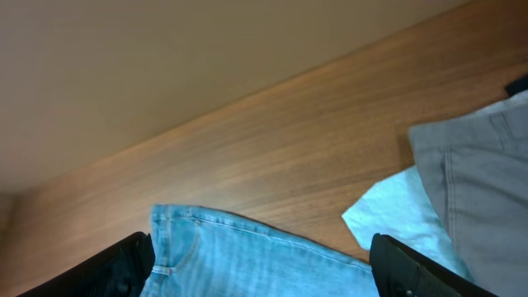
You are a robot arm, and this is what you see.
For alignment with the grey garment seen at (487, 190), would you move the gripper left or right? Tell me briefly. From what I can see, right.
To get my fingers lined up with the waistband seen at (228, 220), which way and how far do I move sideways? Tell me briefly. Should be 6.0cm to the left.
How far must the jaws travel forward to reach the level of the waistband seen at (228, 220)? Tell me briefly. That'd be 30.6cm.
